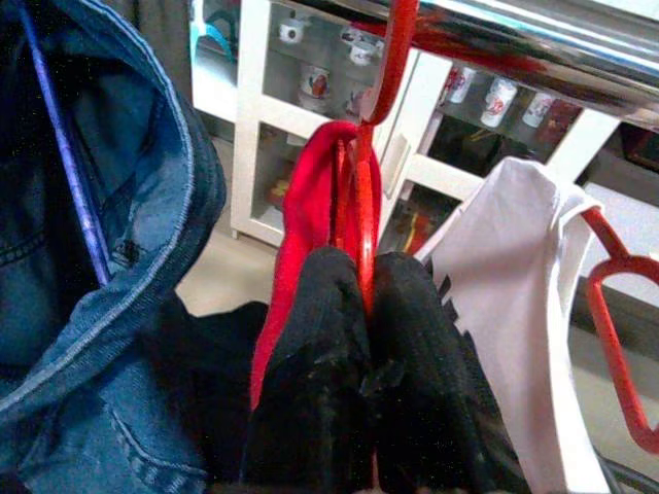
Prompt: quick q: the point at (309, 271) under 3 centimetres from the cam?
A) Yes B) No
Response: B

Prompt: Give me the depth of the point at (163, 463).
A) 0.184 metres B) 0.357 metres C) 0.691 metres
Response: A

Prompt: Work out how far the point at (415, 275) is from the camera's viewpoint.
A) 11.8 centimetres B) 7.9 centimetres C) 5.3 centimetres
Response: B

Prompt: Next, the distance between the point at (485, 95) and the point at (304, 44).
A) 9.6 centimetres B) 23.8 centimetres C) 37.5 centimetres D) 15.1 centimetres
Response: C

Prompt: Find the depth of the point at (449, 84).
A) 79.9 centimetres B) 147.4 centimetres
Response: A

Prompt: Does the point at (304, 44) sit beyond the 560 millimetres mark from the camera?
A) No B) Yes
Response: B

